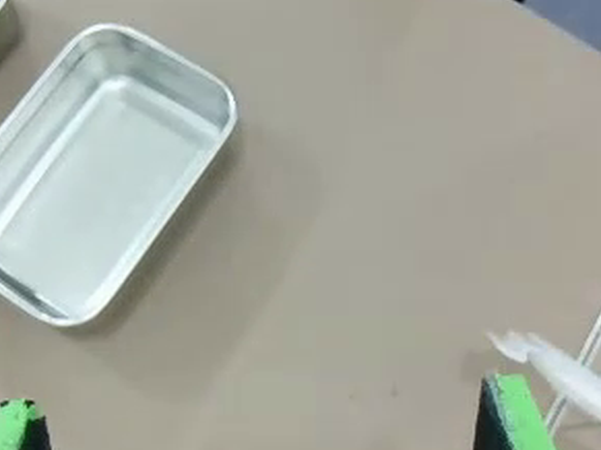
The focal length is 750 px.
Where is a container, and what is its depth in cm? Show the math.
Pixel: (65, 201)
Edge pixels: (10, 115), (164, 226)
Span in pixels = sqrt((164 - 10)^2 + (226 - 115)^2) = 190 px
Real span ≈ 12.5 cm
Depth = focal length * real span / span in pixels = 750 * 12.5 / 190 = 49.3 cm
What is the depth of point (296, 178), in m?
0.500
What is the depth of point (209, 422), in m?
0.452
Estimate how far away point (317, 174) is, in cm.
50.1
